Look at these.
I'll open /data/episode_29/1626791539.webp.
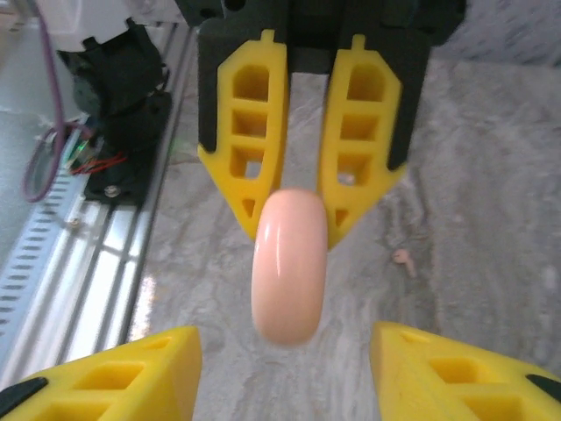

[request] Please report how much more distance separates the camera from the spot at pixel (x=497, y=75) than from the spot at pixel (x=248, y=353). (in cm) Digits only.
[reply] 30.7
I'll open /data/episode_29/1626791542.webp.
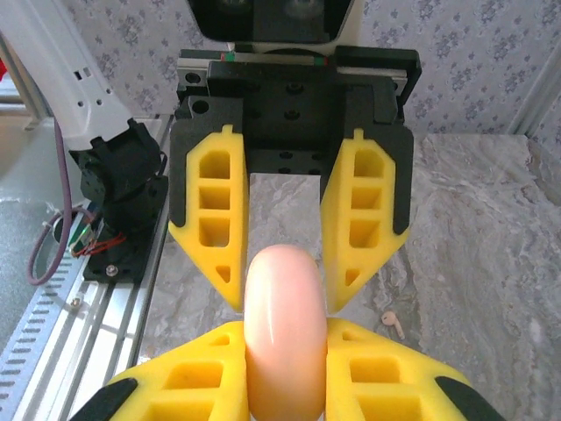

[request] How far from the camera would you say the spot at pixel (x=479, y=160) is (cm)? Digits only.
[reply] 64.9
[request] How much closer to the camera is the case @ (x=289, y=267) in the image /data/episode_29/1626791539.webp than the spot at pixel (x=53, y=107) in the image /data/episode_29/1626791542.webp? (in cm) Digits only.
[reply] 25.6
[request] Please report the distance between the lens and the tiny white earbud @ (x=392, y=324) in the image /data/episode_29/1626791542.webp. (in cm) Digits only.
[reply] 38.9
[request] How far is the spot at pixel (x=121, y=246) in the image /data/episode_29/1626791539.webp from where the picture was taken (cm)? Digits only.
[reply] 36.6
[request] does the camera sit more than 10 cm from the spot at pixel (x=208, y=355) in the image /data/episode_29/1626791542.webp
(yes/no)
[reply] No
